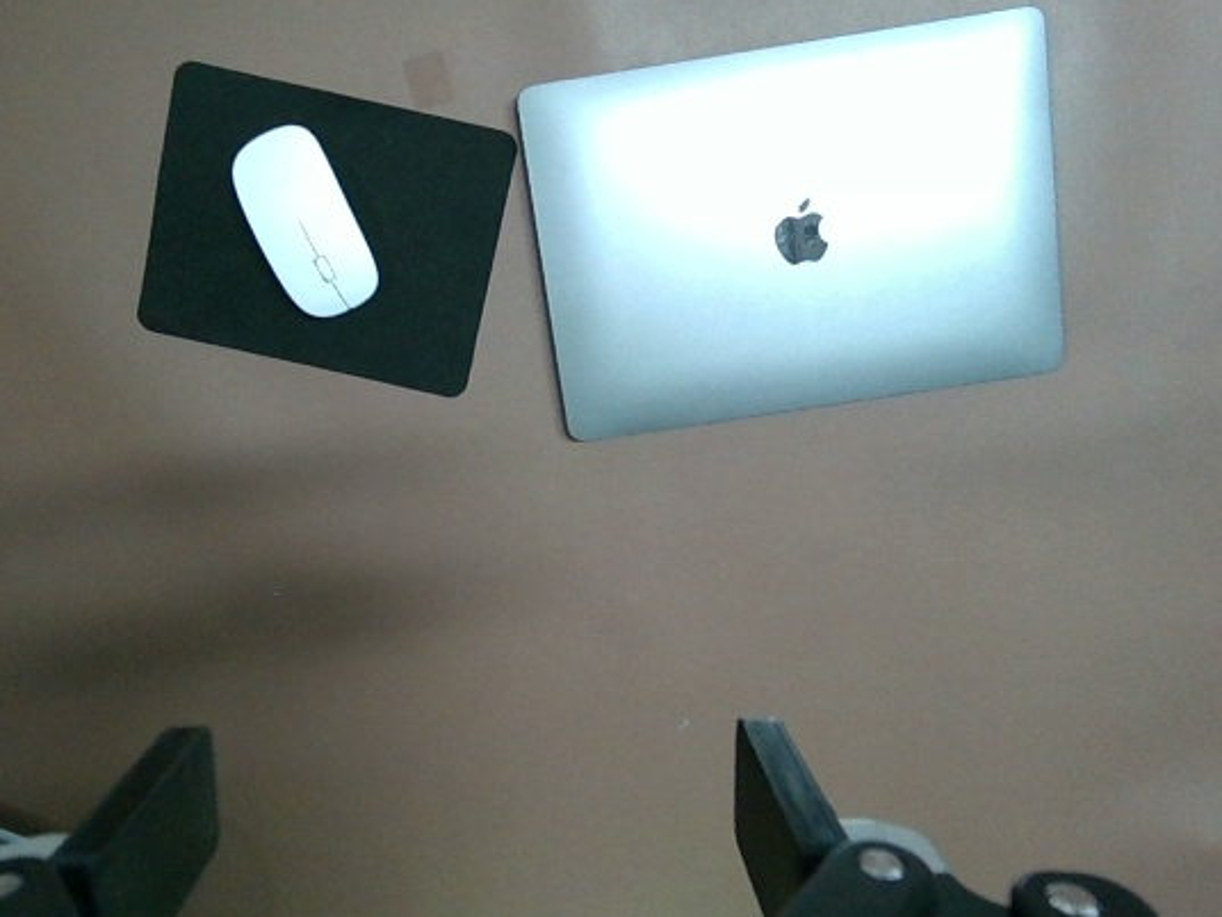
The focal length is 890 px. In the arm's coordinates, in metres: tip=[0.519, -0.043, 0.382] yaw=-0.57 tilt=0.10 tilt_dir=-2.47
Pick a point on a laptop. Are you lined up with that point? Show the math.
Laptop: at (794, 226)
Where the gripper would land: (540, 394)
Gap right in the picture ≈ 0.152 m
Gap up in the picture ≈ 0.097 m
Picture right, in the arm's axes = (cos(yaw), sin(yaw)) = (cos(-0.57), sin(-0.57)) = (0.842, -0.540)
Picture up, in the arm's axes = (-sin(yaw), cos(yaw)) = (0.540, 0.842)
Move = gap right · picture right + gap up · picture up = 0.152 · (0.842, -0.540) + 0.097 · (0.540, 0.842) = (0.180, 0.000) m
New position = tip + move = (0.519, -0.043) + (0.180, 0.000) = (0.699, -0.043) m
Distance to move = √(0.180² + 0.000²) = 0.180 m
Lined up (within 0.02 m)? 0.180 ≥ 0.02, so no
